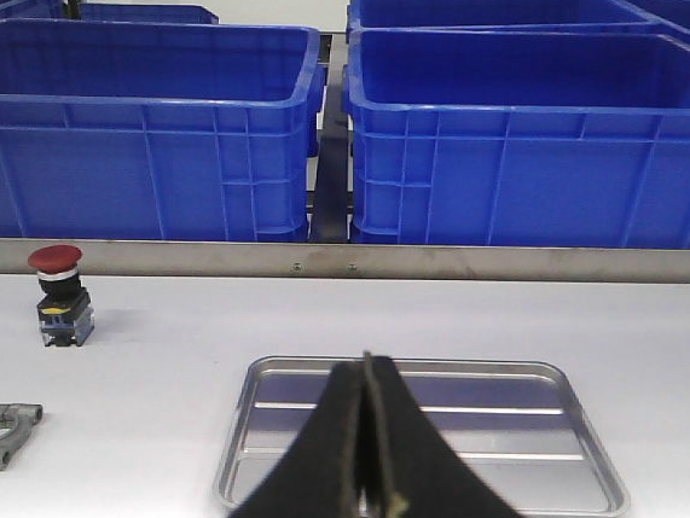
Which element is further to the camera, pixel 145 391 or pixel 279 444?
pixel 145 391

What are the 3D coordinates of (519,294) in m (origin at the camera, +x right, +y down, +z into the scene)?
(0.169, 0.034, 0.579)

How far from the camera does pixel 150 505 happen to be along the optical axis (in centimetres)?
34.5

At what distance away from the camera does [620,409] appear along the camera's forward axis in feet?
1.390

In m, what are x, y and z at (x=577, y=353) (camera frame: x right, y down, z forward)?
(0.190, 0.077, 0.489)

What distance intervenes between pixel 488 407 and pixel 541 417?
36mm

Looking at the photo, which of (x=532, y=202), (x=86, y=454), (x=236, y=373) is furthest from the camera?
(x=532, y=202)

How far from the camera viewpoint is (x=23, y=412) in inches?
15.72

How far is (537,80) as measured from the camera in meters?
0.813

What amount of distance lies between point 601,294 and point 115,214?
0.483 meters

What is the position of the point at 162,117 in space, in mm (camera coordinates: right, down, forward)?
(-164, -127, 537)

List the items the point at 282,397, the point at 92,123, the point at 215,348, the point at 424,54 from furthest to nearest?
the point at 424,54, the point at 92,123, the point at 215,348, the point at 282,397

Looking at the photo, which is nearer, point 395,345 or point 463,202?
point 395,345

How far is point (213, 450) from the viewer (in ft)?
1.262

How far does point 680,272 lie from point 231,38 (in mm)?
610

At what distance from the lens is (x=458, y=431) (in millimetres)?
398

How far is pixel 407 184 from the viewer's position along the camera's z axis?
22.48 inches

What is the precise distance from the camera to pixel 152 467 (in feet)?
1.216

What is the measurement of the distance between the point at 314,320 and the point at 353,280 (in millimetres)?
86

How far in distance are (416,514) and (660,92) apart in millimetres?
850

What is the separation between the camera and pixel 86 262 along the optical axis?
0.611m

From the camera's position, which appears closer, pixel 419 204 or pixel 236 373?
pixel 236 373

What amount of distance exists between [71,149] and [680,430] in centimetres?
54.7
